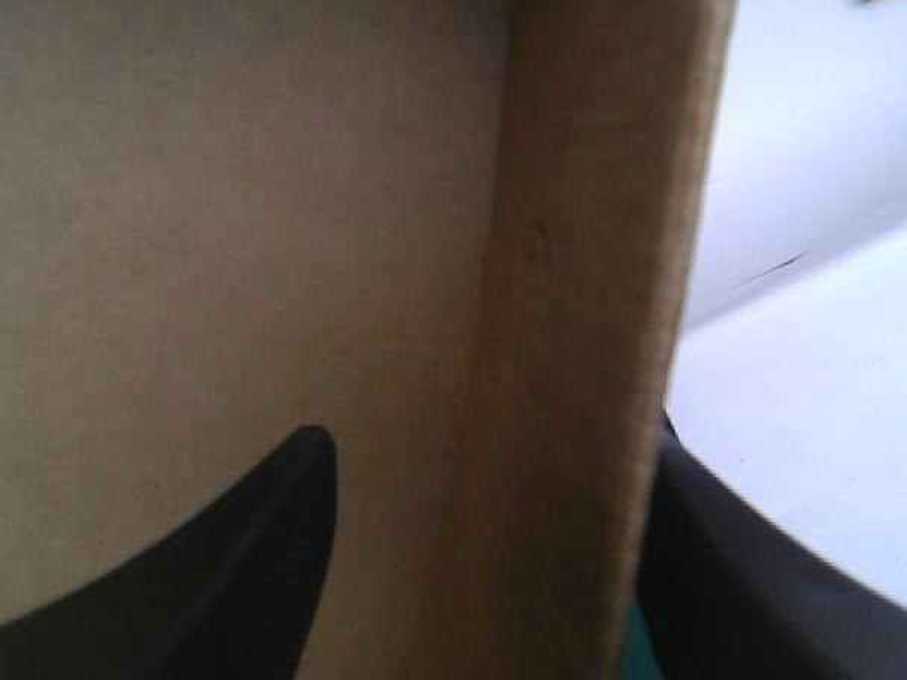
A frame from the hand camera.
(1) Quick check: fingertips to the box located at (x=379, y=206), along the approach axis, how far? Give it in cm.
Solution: 6.3 centimetres along the approach axis.
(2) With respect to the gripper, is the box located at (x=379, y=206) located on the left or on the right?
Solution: Should be left.
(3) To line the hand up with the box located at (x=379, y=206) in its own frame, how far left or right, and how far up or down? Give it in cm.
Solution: Move the gripper 2.4 centimetres left and 3.0 centimetres up.
